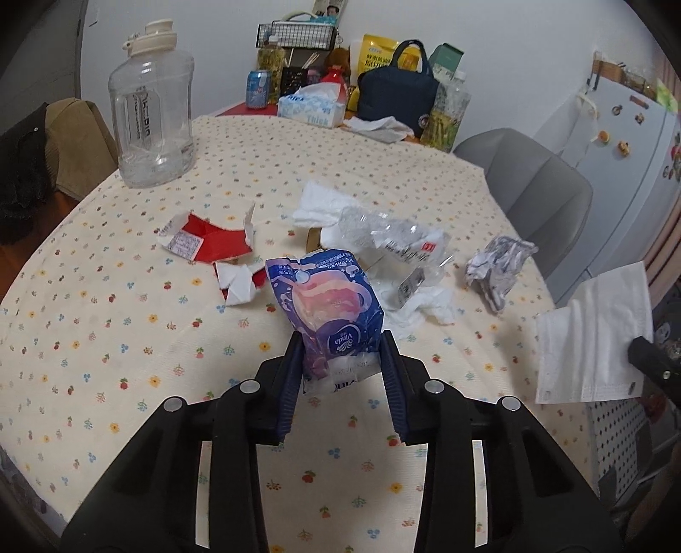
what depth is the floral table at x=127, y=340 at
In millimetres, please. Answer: 138 millimetres.
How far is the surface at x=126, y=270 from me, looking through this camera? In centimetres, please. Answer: 17.6 centimetres.
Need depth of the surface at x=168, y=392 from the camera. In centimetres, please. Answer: 12.5 centimetres.
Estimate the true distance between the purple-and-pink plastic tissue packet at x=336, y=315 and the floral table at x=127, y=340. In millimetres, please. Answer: 155 millimetres.
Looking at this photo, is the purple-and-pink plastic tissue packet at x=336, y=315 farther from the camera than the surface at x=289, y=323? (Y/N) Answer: N.
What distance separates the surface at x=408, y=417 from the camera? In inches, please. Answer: 2.7 inches.
